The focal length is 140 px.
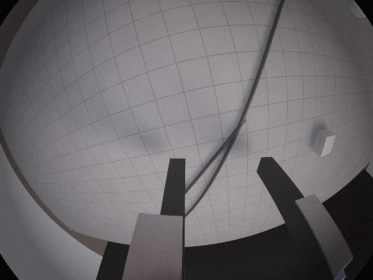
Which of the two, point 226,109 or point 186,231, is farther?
point 186,231

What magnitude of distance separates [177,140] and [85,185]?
165mm

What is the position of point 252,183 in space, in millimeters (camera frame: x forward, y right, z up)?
(148, 81, -53)

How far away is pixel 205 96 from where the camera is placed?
0.10 meters

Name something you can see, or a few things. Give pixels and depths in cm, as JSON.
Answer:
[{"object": "block", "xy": [323, 142], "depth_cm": 10.4}]

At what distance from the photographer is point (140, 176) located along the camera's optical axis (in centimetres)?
14.3

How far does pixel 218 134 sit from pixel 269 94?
61 millimetres

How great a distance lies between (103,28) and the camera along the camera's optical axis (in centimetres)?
7.4

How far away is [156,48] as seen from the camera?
87 millimetres

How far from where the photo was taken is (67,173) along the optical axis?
0.495 feet

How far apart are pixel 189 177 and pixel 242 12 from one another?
16.8 centimetres

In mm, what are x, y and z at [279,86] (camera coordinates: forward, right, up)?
(97, 85, 49)

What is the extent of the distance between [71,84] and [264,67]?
7.19 inches

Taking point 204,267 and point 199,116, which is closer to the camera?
point 199,116

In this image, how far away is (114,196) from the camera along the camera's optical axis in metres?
0.16

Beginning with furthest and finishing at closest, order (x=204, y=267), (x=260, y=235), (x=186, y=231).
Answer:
(x=260, y=235)
(x=204, y=267)
(x=186, y=231)

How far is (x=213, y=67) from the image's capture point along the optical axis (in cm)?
9.4

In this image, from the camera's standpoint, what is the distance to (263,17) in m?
0.07
